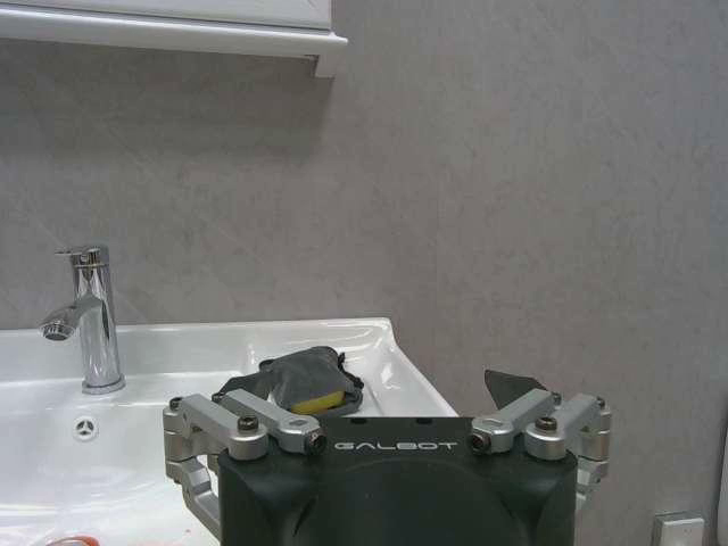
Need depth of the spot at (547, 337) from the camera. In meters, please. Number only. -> 0.771
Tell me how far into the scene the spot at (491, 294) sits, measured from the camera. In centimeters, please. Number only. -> 74.1
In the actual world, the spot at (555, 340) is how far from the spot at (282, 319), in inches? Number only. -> 18.6
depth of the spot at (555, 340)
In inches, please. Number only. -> 30.5
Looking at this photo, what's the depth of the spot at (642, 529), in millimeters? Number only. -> 862
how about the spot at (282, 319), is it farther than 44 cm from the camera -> Yes.
